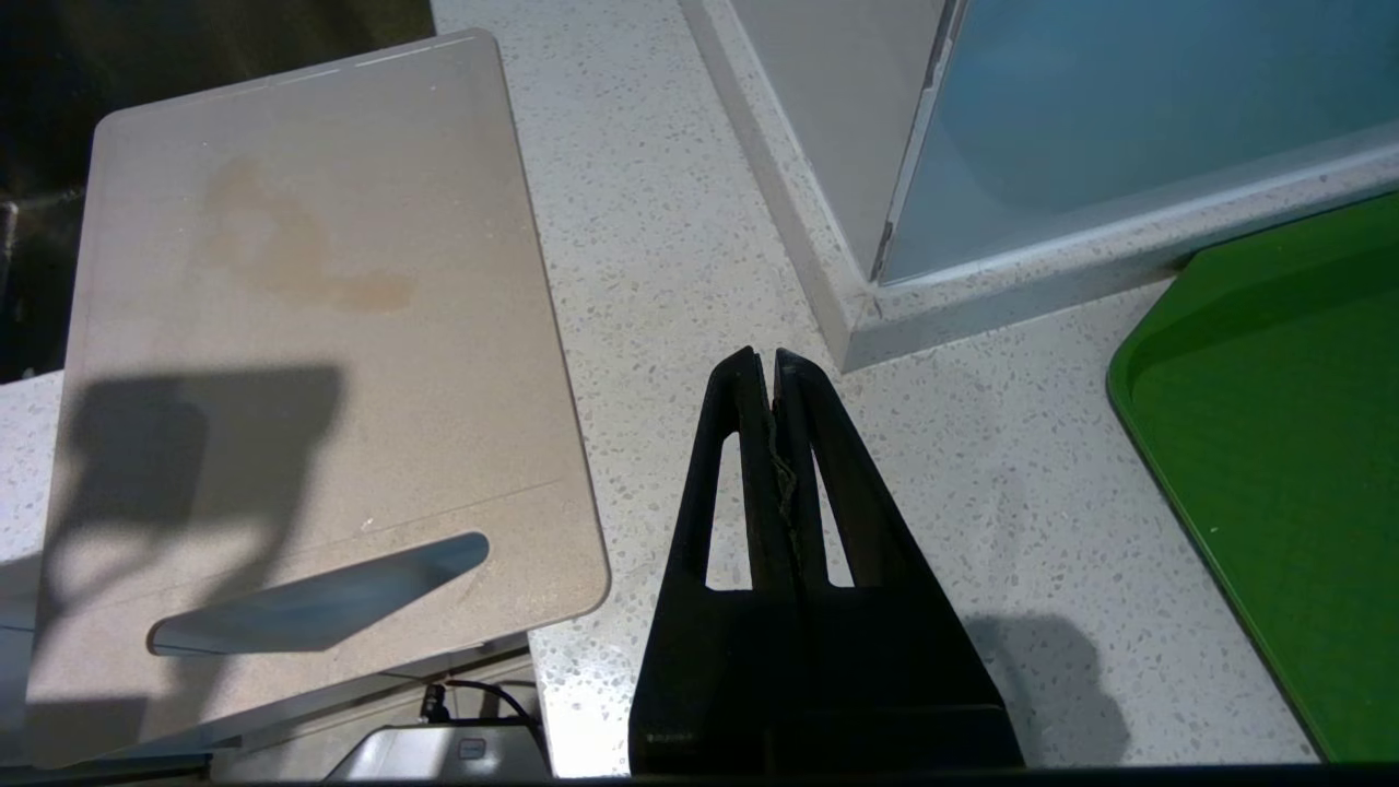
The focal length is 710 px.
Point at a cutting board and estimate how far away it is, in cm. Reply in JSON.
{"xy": [318, 327], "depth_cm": 39.7}
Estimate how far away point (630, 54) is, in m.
0.48
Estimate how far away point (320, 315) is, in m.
0.40
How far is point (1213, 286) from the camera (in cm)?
35.1
